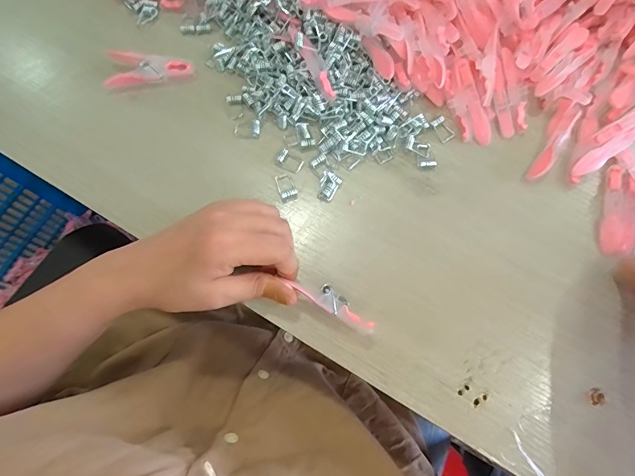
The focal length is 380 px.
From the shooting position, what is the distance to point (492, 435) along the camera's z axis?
0.860 ft

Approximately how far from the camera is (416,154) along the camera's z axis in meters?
0.330

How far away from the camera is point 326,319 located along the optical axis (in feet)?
0.937

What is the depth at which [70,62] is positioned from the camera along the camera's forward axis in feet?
1.123

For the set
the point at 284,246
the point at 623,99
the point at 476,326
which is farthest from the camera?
the point at 623,99

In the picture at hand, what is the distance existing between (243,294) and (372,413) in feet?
0.721

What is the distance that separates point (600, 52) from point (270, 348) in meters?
0.425

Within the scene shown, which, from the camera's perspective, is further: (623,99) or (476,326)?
(623,99)

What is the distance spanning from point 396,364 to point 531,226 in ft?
0.522

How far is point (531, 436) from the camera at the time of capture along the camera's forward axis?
0.262m

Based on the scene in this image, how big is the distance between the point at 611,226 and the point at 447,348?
169mm

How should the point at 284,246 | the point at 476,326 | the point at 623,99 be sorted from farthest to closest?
the point at 623,99 > the point at 476,326 > the point at 284,246

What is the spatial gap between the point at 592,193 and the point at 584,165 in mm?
23

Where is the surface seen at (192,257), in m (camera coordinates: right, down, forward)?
(-0.080, 0.012, 0.241)

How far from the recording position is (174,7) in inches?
14.40

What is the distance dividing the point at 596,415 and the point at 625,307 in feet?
0.281

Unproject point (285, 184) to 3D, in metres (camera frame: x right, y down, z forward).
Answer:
(-0.027, -0.044, 0.317)

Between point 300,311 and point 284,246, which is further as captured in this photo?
point 300,311

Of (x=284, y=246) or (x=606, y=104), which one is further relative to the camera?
(x=606, y=104)

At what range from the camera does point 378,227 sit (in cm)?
31.1

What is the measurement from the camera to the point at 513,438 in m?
0.261

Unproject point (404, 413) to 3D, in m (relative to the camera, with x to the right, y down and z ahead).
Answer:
(0.094, 0.189, 0.414)

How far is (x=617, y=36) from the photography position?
348 mm
